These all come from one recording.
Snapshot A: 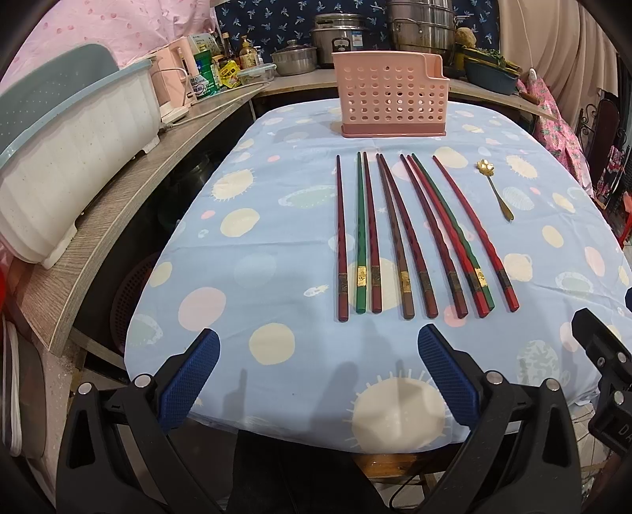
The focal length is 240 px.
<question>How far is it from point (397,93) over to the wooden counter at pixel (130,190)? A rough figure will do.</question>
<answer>It comes to 0.42 m.</answer>
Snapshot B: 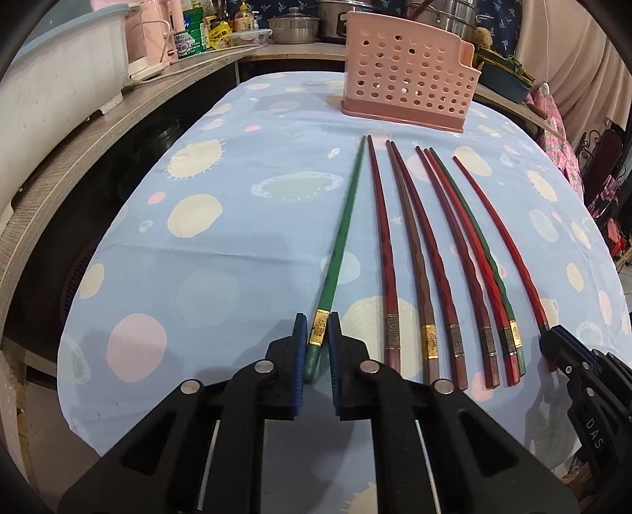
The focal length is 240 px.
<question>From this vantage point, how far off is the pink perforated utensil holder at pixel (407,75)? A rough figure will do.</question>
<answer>Somewhere near 0.22 m.</answer>
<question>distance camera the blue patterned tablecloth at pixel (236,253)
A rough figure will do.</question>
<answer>About 0.15 m.</answer>
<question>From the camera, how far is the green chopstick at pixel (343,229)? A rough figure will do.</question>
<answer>0.16 m.</answer>
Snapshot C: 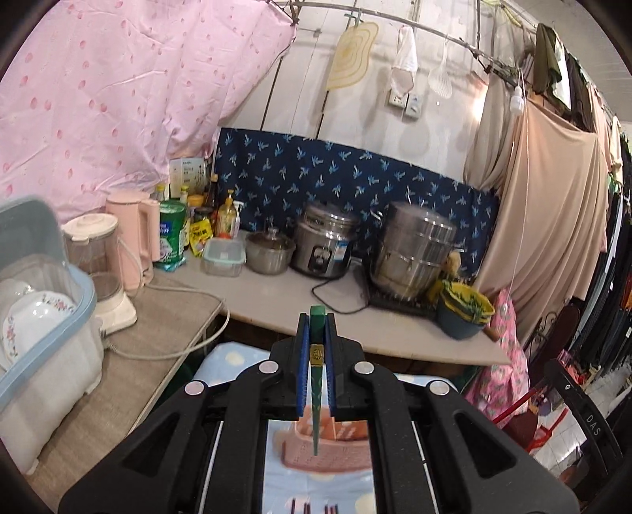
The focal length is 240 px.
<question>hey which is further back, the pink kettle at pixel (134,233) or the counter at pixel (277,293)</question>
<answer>the counter</answer>
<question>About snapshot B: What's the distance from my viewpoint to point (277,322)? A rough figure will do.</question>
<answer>0.13 m.</answer>
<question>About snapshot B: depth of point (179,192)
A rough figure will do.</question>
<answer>0.19 m.</answer>
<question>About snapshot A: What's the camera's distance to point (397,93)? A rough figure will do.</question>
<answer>Maybe 0.30 m.</answer>
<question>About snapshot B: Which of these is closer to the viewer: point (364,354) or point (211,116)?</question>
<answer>I'd say point (364,354).</answer>
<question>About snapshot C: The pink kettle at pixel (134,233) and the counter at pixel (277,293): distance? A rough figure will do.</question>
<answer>About 0.48 m apart.</answer>
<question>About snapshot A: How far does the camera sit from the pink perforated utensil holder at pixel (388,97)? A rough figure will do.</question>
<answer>0.30 m or so.</answer>
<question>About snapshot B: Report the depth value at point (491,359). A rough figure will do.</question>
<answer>It's roughly 0.11 m from the lens.</answer>
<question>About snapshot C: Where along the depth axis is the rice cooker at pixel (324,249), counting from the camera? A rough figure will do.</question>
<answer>That's 0.87 m.</answer>
